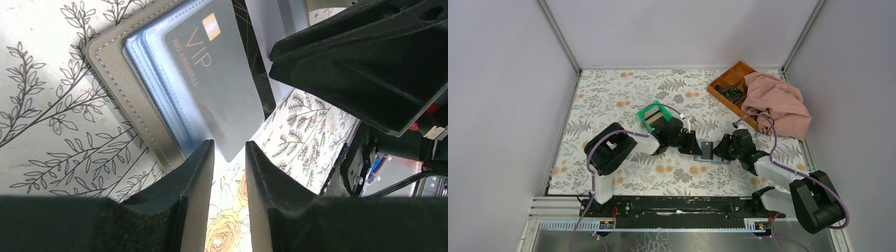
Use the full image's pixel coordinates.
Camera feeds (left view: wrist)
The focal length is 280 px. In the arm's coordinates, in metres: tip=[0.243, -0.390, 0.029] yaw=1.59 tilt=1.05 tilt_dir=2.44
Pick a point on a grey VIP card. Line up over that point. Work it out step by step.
Grey VIP card: at (216, 73)
Spot straight below the gripper: (219, 140)
Gap right in the image ~ -0.003 m
Gap up in the image ~ 0.036 m
Image right, in the arm's axes = (cos(yaw), sin(yaw)) = (cos(1.59), sin(1.59)) = (-0.019, 1.000)
Image up, in the arm's axes = (-sin(yaw), cos(yaw)) = (-1.000, -0.019)
Move = gap right * image right + gap up * image up = -0.003 * (-0.019, 1.000) + 0.036 * (-1.000, -0.019) = (-0.036, -0.004) m
Target = tip + move = (0.243, -0.390) + (-0.036, -0.004) = (0.207, -0.394) m
Distance to move = sqrt((-0.036)**2 + (-0.004)**2) = 0.036 m
Lined up before moving (within 0.02 m)? 0.036 >= 0.02, so no
